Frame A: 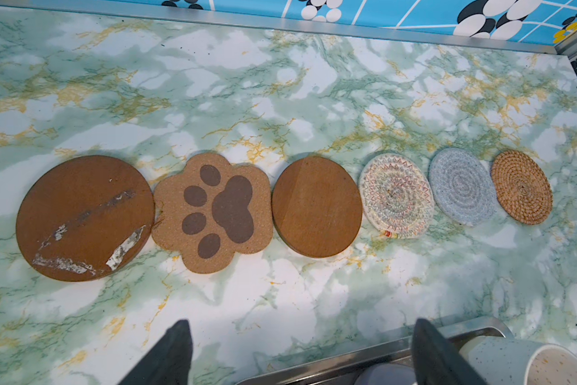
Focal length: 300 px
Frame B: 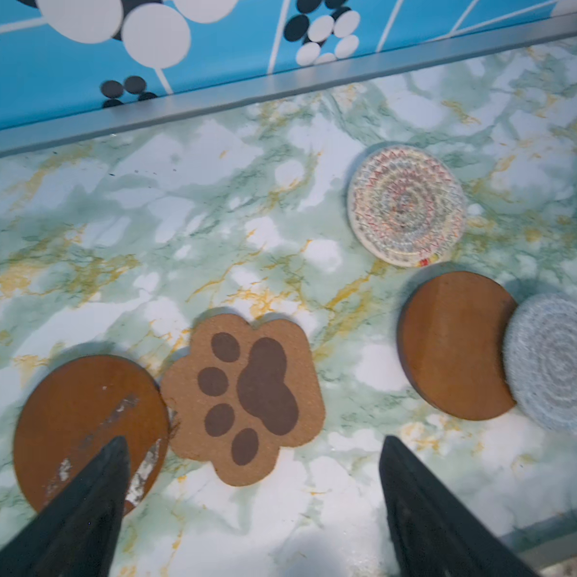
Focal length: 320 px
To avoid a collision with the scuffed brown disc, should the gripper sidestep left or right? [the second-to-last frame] Right
